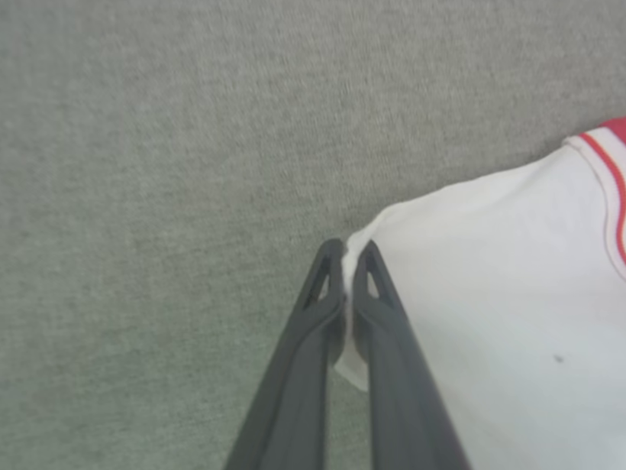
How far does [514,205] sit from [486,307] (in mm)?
41

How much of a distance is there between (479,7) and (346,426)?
0.179 m

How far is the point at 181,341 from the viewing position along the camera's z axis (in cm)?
13.7

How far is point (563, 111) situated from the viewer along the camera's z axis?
144 mm

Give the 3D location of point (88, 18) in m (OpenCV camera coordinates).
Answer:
(-0.087, -0.084, 0.151)

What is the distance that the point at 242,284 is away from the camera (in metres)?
0.138

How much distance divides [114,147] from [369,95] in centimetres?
9.7

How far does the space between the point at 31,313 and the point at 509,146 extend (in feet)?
0.612

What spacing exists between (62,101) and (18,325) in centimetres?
8.1

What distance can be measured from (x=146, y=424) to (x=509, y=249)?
143 millimetres

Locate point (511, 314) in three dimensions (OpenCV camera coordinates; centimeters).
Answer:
(7.4, 3.0, 13.2)

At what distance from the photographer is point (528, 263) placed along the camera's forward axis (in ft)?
0.435

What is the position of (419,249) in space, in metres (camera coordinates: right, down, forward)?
(0.039, 0.005, 0.134)

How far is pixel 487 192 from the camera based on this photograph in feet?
0.446

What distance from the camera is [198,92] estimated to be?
14.6 centimetres

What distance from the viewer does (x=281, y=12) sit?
150mm

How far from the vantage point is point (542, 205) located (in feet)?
0.438

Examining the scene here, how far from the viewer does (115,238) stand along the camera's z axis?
0.140 meters
